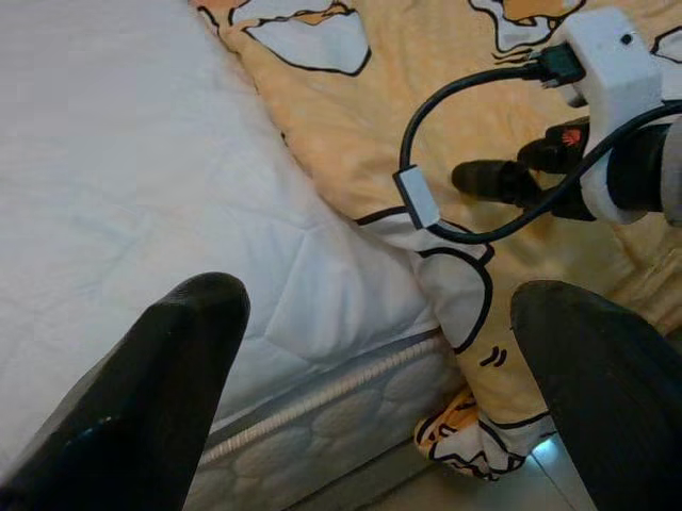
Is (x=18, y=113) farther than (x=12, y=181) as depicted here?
Yes

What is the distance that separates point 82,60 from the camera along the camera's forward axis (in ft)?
1.542

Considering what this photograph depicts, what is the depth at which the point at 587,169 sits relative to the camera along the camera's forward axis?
229mm

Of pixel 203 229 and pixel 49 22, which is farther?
pixel 49 22

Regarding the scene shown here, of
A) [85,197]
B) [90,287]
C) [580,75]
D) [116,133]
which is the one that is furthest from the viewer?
[116,133]

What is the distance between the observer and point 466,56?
415mm

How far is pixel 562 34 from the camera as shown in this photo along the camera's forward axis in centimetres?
22.3

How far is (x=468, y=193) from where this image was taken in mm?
314

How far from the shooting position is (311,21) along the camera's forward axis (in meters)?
0.466

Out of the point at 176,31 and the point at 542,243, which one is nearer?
the point at 542,243

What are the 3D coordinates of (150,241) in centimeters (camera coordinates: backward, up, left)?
(-31.3, 1.2, 14.1)

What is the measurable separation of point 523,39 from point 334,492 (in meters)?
0.539

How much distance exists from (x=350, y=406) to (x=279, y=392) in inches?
2.91

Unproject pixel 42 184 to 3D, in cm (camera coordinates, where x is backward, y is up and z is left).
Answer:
(-34.8, 6.0, 24.5)

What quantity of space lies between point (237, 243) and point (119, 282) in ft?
0.271

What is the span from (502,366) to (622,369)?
0.292 metres

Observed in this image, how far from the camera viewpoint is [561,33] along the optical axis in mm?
224

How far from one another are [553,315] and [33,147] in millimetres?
443

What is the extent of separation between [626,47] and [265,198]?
24.3 cm

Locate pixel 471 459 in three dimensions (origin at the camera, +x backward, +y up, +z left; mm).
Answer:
(-422, -196, -123)

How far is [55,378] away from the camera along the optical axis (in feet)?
0.869

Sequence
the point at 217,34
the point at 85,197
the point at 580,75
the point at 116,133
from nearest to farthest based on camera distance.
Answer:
the point at 580,75 < the point at 85,197 < the point at 116,133 < the point at 217,34

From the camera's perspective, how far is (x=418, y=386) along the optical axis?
0.390 meters
